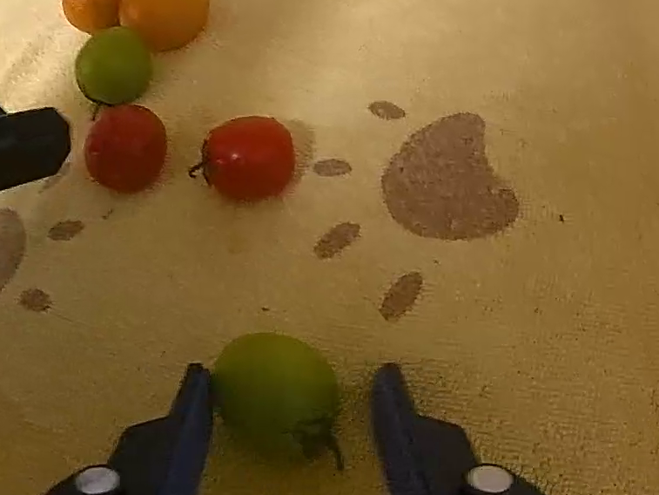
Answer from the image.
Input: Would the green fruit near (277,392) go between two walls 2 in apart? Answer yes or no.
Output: Yes
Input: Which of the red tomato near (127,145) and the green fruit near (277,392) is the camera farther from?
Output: The red tomato
